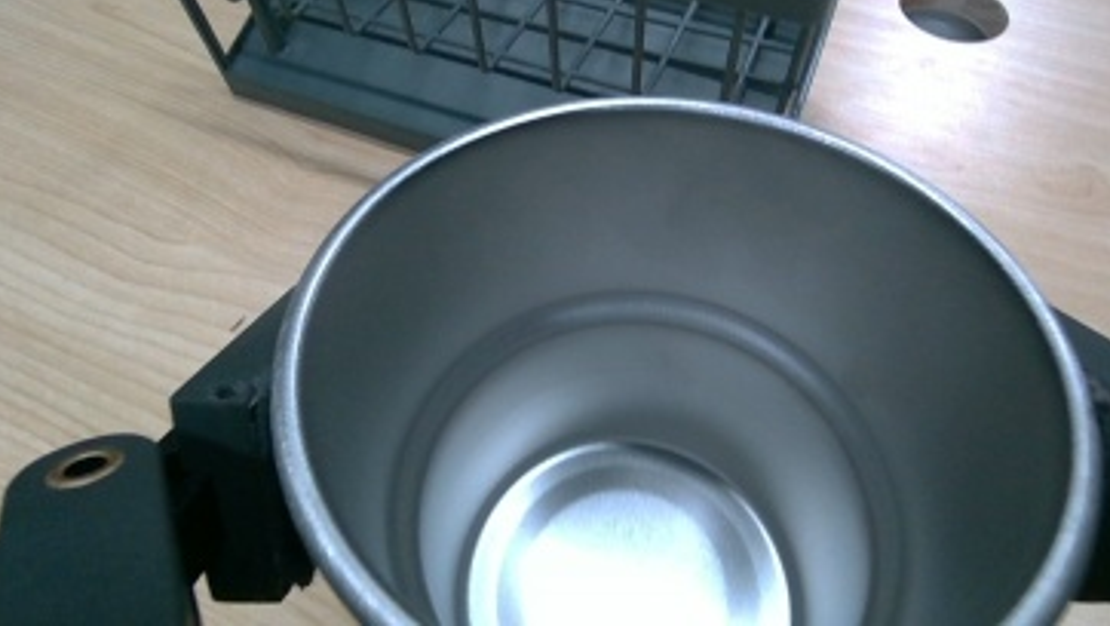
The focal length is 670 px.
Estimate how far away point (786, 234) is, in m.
0.093
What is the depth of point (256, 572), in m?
0.071
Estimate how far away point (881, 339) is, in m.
0.088
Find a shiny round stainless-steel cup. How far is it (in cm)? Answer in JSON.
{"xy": [682, 388], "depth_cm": 11.1}
